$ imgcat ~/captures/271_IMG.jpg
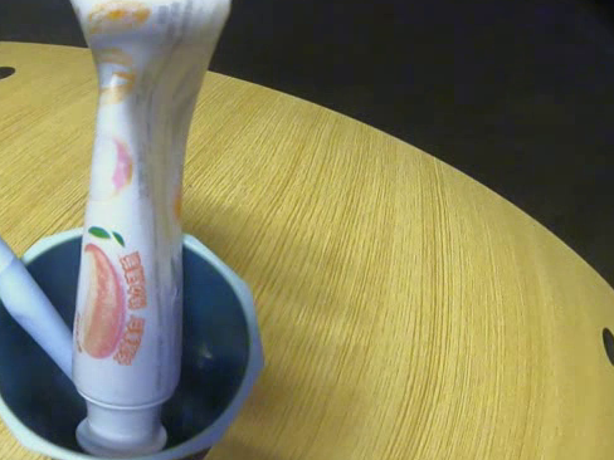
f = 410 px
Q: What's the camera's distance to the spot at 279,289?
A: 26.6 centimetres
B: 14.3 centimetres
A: A
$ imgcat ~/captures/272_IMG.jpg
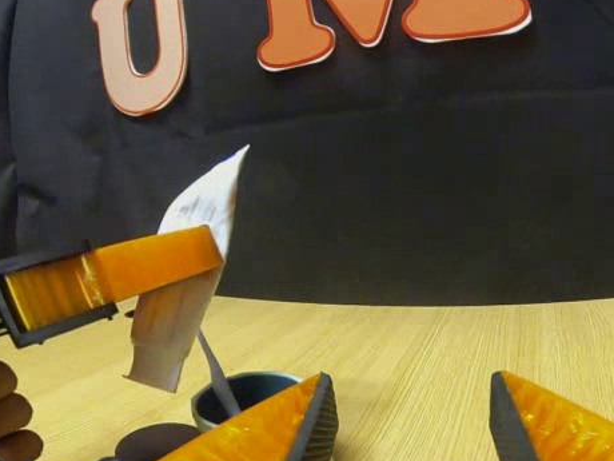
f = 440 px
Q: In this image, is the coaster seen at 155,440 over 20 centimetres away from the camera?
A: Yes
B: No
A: A
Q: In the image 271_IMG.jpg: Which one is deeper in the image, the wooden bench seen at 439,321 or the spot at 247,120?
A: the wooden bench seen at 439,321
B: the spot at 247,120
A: B
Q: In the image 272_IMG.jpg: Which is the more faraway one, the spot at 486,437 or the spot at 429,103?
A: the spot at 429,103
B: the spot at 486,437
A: A
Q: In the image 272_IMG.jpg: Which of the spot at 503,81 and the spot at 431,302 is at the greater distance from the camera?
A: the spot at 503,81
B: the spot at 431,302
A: B
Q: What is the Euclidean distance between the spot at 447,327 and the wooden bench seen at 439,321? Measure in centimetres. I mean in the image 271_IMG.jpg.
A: 0.9 centimetres
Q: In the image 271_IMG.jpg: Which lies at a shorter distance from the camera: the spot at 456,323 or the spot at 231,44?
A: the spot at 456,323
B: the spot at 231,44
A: A
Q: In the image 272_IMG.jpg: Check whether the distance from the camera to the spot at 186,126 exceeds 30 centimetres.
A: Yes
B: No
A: A
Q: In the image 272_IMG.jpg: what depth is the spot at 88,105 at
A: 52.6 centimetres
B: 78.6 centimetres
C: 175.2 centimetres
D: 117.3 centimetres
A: B
